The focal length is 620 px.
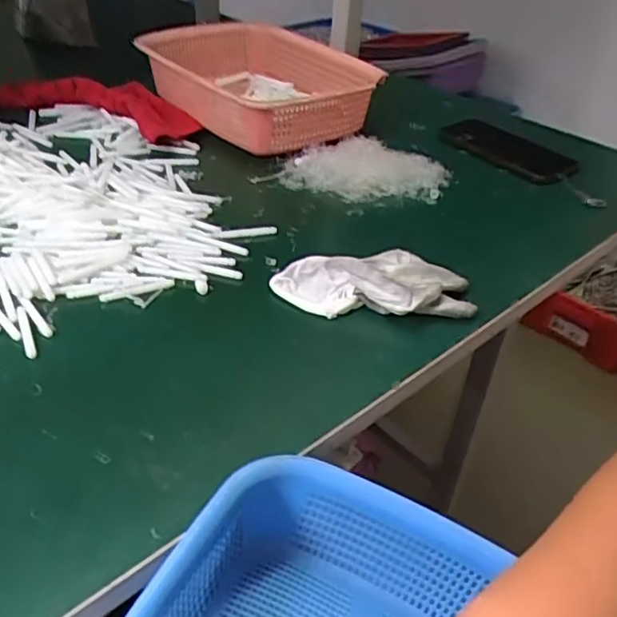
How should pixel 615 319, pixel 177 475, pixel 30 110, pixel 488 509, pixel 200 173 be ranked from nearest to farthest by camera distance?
pixel 177 475 → pixel 200 173 → pixel 30 110 → pixel 615 319 → pixel 488 509

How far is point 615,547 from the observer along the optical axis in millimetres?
304

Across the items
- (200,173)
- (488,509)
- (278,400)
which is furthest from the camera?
(488,509)

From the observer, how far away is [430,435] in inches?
44.67

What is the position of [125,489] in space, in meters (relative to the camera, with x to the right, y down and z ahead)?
(-0.103, 0.102, 0.350)

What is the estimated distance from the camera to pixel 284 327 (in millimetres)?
475

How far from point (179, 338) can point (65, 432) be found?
109mm

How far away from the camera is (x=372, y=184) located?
2.097 ft

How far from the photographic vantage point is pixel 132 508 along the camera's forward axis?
342 mm

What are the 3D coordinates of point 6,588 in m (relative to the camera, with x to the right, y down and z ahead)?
(-0.147, 0.136, 0.303)

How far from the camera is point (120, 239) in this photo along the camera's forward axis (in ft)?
1.772

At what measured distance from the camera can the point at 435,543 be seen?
0.359 m

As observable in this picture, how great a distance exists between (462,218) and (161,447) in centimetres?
41.0

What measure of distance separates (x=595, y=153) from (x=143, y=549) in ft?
2.230

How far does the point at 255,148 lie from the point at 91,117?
226 millimetres

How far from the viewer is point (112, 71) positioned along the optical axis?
94.9cm

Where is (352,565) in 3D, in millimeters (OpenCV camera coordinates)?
(27, 161, 389)

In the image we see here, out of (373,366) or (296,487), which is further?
(373,366)

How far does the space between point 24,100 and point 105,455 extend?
56.7cm

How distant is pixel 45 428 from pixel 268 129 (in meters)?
0.404

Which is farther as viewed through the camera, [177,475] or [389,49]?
[389,49]

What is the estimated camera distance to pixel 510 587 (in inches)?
11.49

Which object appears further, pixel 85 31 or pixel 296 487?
pixel 85 31
